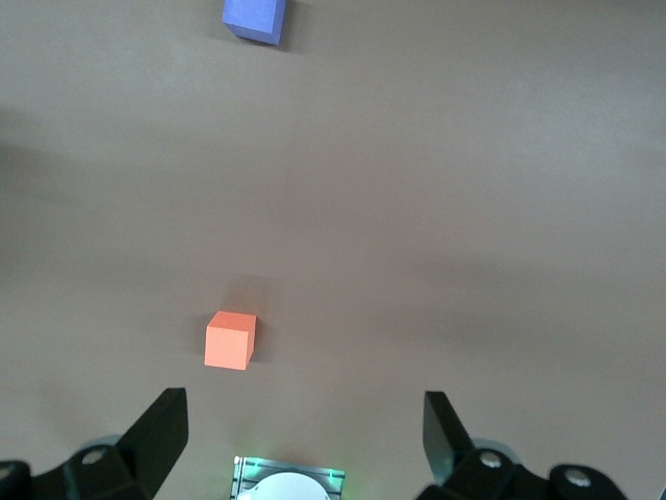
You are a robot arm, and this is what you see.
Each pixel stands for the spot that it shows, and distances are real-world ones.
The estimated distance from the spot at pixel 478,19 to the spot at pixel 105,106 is 52 centimeters.
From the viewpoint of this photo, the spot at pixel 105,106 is 55 centimeters away.
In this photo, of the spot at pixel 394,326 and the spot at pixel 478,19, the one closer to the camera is the spot at pixel 478,19.
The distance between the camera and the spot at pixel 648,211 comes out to 59 centimeters.
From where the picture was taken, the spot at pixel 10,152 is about 57 centimeters away.
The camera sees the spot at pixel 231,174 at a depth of 58 centimeters.
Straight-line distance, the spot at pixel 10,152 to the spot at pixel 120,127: 16 centimeters.
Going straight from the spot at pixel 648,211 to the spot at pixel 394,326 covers 42 centimeters.
